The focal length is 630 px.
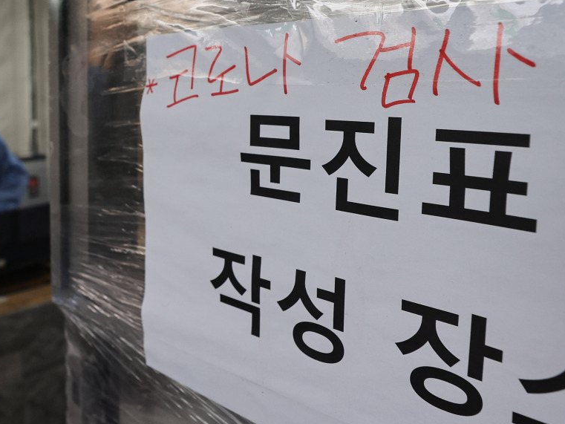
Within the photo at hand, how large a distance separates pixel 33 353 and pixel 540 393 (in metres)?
2.29

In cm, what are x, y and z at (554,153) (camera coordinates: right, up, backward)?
(15, 3, -37)

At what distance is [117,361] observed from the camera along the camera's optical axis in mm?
698

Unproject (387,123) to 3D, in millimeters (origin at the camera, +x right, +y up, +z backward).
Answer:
(70, 59, -433)

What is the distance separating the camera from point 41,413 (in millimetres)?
2447

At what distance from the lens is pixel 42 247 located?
95.2 inches

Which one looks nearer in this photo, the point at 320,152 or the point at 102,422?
the point at 320,152

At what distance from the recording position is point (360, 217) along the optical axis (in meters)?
0.46

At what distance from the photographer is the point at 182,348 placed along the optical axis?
1.97ft

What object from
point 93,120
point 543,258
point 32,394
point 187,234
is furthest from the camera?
point 32,394

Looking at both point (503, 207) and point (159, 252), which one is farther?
point (159, 252)

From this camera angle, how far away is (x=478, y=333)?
411 millimetres

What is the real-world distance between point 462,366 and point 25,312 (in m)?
2.17

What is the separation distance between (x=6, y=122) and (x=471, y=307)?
4738mm

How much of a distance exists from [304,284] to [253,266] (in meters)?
0.05

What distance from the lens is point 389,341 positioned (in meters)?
0.45

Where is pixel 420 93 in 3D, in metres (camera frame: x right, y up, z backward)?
(0.09, 0.08, -0.42)

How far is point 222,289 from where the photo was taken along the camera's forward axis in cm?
56

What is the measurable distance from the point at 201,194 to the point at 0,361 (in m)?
2.01

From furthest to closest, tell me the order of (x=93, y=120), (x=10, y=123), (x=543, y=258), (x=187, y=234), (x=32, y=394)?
1. (x=10, y=123)
2. (x=32, y=394)
3. (x=93, y=120)
4. (x=187, y=234)
5. (x=543, y=258)

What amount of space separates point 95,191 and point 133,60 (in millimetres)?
158

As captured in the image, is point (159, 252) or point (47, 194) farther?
point (47, 194)

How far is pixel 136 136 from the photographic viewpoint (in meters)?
0.63
